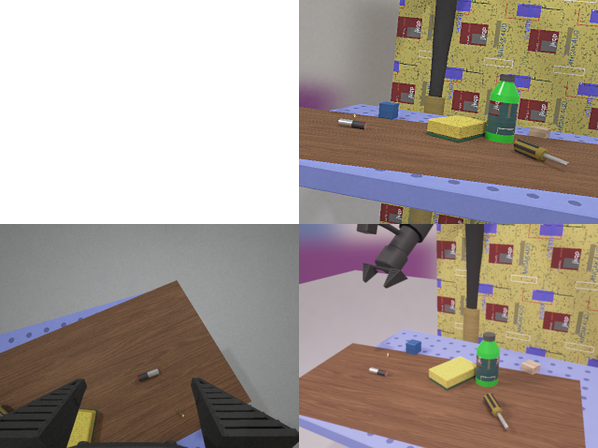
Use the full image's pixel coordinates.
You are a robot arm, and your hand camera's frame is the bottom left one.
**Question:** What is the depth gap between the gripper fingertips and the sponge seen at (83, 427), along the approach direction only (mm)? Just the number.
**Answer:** 77

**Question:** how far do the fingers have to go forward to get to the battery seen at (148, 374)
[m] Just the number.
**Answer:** 0.162

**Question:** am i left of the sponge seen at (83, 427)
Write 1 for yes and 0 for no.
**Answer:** 0

